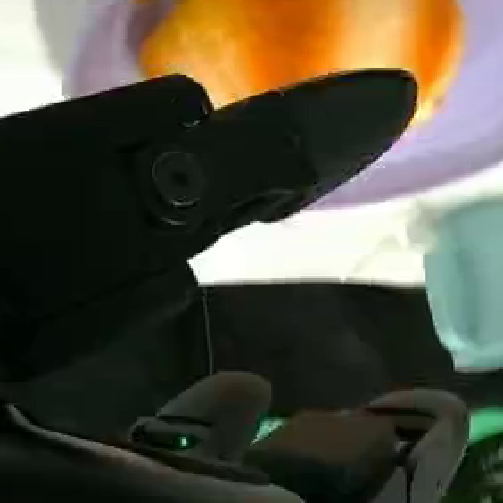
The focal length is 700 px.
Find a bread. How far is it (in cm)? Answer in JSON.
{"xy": [302, 4], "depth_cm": 18.7}
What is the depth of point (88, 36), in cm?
18.5
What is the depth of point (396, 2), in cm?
19.6
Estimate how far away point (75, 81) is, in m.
0.203
